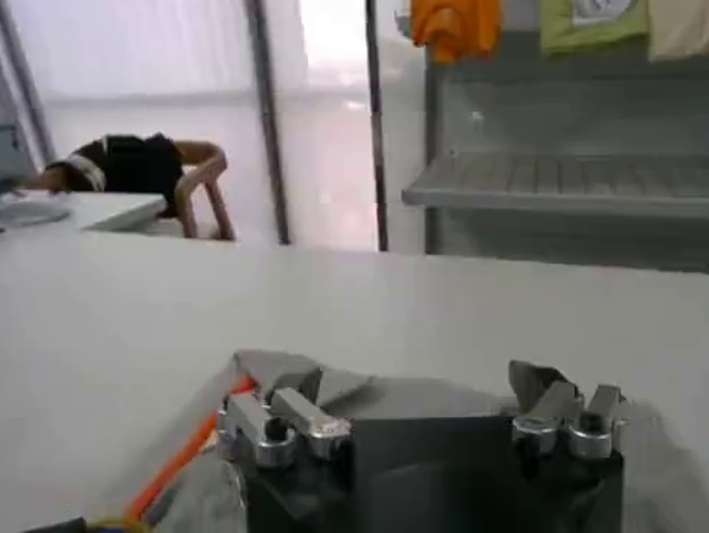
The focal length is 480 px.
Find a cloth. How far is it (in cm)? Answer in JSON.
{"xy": [582, 22], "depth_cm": 89.4}
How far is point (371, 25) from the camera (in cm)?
90.9
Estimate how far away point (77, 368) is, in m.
0.388
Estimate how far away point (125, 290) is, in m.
0.525
